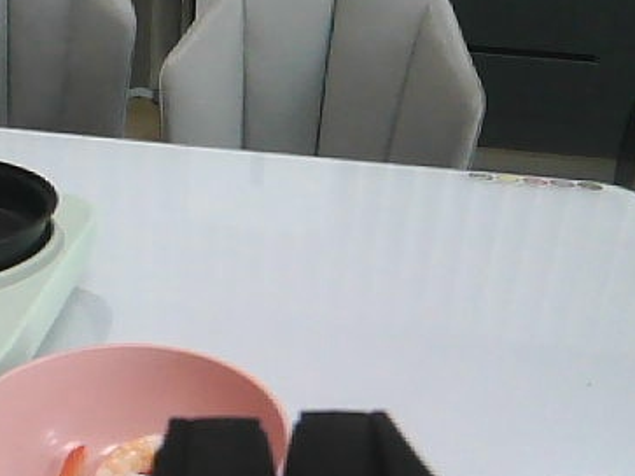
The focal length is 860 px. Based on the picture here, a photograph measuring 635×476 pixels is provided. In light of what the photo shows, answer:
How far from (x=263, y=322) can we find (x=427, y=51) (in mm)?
817

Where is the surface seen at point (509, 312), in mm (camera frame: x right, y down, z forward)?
(134, 52, 614)

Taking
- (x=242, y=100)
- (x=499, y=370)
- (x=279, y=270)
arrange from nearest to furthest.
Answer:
(x=499, y=370)
(x=279, y=270)
(x=242, y=100)

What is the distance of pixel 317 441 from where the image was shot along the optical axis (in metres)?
0.104

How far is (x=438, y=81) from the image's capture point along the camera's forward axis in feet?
4.127

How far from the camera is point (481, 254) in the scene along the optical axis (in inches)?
27.88

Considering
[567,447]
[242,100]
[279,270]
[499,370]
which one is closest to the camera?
[567,447]

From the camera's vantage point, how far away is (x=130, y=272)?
1.979ft

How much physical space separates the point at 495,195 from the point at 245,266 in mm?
320

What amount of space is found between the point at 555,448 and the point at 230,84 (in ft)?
3.102

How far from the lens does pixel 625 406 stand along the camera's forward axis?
517 mm

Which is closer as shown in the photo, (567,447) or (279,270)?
(567,447)

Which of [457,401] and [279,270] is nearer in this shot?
[457,401]

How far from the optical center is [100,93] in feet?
5.543

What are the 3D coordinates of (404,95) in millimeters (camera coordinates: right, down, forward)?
(130, -213, 1302)

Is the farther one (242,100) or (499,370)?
(242,100)

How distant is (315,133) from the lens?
1.367m

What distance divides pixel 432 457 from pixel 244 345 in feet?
0.465

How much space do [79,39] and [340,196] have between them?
1073 millimetres

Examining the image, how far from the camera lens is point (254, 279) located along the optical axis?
0.618m

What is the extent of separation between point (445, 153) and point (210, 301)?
737 millimetres

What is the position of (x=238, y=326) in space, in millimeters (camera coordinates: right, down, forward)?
(-51, 57, 550)

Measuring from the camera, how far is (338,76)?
52.94 inches
